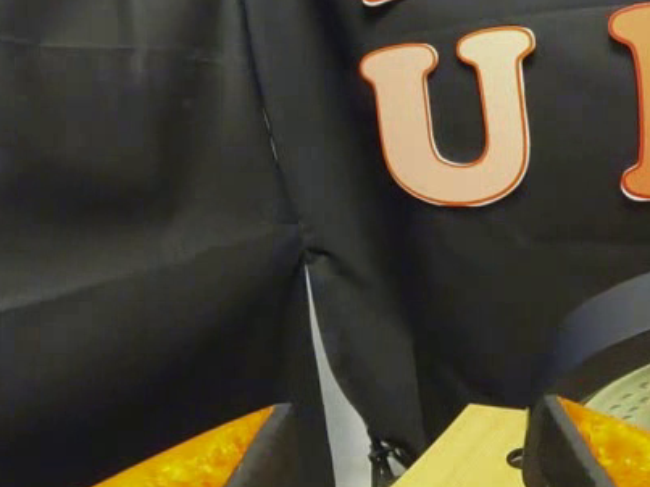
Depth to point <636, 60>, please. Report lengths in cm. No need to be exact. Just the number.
54
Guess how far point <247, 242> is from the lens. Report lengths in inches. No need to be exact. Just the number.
35
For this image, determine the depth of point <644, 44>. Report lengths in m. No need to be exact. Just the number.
0.52
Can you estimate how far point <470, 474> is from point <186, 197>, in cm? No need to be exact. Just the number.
63
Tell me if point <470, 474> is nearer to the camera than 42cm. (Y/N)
N.
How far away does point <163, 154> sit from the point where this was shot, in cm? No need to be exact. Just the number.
77
